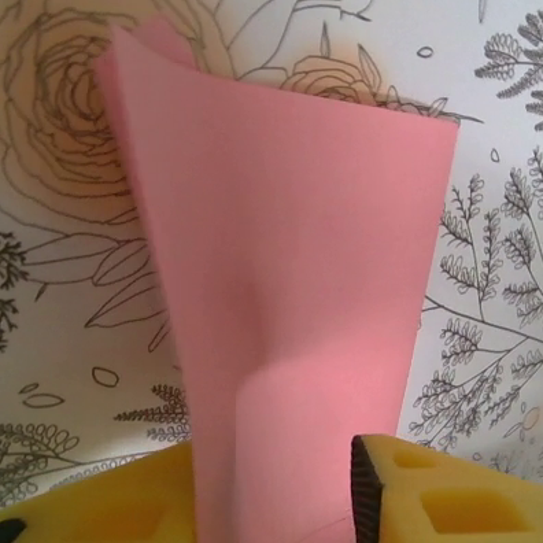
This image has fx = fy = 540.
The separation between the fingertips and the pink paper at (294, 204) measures 46 mm.
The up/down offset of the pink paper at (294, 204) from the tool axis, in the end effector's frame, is 37 mm up.
